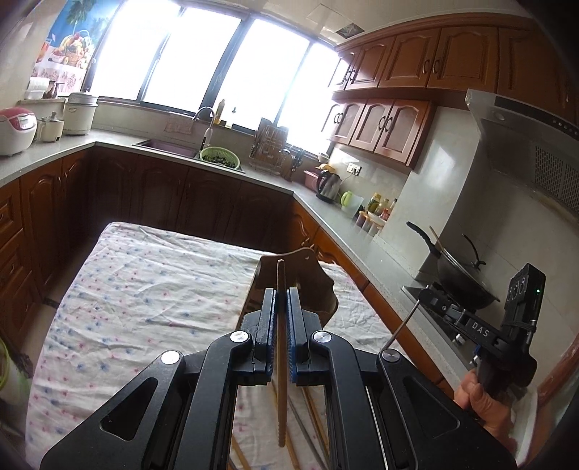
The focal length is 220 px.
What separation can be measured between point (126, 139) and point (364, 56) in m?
1.927

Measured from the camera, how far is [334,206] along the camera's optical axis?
1.648 m

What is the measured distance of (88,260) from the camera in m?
0.355

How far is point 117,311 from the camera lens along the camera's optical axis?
30.3 cm

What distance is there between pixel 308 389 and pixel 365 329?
27.7cm

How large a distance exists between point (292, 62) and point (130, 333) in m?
2.386

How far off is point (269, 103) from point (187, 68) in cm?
87.9

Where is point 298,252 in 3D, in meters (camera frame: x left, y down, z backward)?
(-0.035, 0.026, -0.387)

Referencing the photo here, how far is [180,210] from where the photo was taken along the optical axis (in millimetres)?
1395

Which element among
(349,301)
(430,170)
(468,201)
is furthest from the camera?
(430,170)

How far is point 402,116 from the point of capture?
1.050m

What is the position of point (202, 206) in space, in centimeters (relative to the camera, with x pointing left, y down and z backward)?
(50.7, -20.5, -142.4)

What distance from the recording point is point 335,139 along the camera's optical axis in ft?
5.488

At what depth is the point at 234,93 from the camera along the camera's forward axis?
1.740 metres

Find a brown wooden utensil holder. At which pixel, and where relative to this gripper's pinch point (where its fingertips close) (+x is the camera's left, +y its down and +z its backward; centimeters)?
(315, 275), offset (-6.7, 3.4, -26.9)

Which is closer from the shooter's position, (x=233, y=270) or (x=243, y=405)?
(x=243, y=405)

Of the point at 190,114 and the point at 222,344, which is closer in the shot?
the point at 222,344

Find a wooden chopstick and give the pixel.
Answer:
[281,380]

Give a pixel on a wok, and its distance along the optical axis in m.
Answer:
(460, 275), 0.568 m

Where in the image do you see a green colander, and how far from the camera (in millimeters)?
(220,157), 1586 millimeters

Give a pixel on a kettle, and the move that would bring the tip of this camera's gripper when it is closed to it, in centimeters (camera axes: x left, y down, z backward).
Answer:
(328,184), offset (-37.8, -43.5, -151.7)

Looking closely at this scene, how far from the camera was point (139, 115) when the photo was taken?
143.4 cm

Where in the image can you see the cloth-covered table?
[144, 289]
